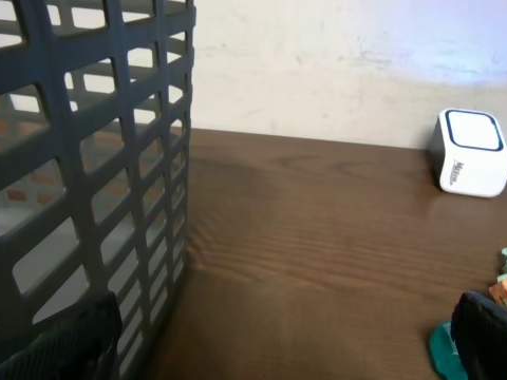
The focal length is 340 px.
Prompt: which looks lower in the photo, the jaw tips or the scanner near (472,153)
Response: the jaw tips

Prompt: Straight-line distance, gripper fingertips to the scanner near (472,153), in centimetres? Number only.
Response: 43.6

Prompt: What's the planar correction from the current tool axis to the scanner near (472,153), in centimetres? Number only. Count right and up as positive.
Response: [24.5, -8.0]

